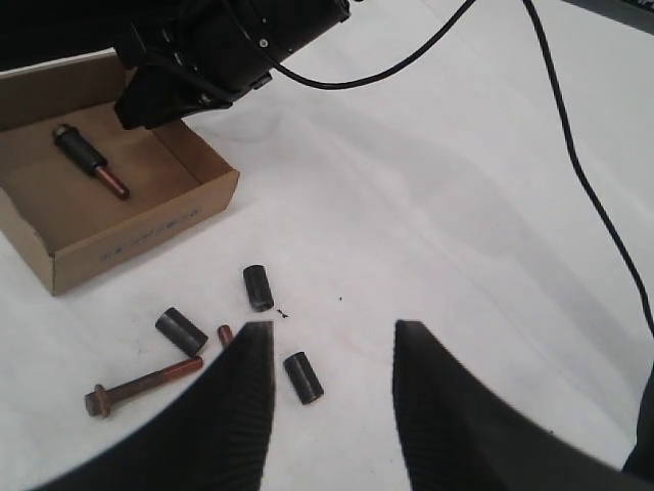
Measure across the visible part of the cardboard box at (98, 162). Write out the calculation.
Actual size ~ 15.5 cm
Opposite edges: (48, 67), (145, 250)
Apparent size = sqrt((145 - 48)**2 + (250 - 67)**2) = 207 px
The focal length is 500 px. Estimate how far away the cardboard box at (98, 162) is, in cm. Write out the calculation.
Depth = focal length * actual size / apparent size = 500 * 15.5 / 207 = 37.4 cm
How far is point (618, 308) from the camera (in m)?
0.568
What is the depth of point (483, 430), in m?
0.072
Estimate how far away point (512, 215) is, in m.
0.587
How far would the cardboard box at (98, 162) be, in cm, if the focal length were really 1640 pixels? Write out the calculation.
Depth = focal length * actual size / apparent size = 1640 * 15.5 / 207 = 122.8 cm
